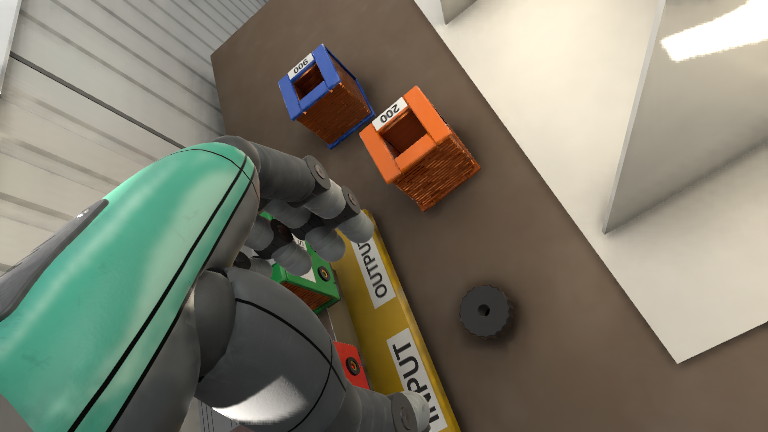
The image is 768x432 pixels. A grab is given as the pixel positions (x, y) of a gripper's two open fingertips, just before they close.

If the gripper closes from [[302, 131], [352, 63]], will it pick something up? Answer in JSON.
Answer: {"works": true}

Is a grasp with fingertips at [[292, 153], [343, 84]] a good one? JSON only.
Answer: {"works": false, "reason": "finger_hits_object"}

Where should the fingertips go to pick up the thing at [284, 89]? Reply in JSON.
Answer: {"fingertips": [[297, 123], [358, 71]]}

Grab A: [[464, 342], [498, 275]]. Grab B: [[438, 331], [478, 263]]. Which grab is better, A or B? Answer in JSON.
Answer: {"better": "A", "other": "slips"}

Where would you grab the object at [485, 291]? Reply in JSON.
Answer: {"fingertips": [[472, 351], [508, 276]]}

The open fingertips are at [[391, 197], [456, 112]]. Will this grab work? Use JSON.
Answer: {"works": true}

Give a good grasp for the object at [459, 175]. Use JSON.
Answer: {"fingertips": [[381, 182], [461, 117]]}

